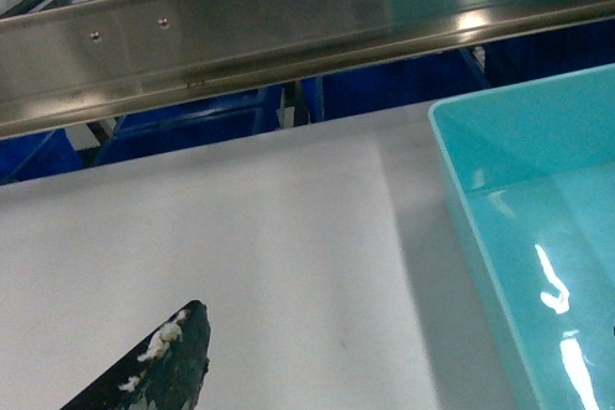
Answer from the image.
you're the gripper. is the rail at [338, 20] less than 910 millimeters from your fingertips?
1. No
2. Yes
2

